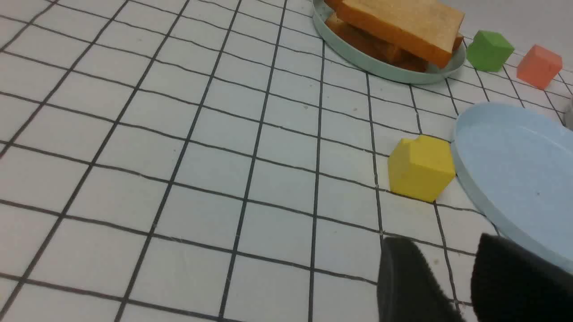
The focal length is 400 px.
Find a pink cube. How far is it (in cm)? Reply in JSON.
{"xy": [540, 66], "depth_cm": 50.7}
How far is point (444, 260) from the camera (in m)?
0.289
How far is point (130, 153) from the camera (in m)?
0.270
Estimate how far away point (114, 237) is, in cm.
22.4
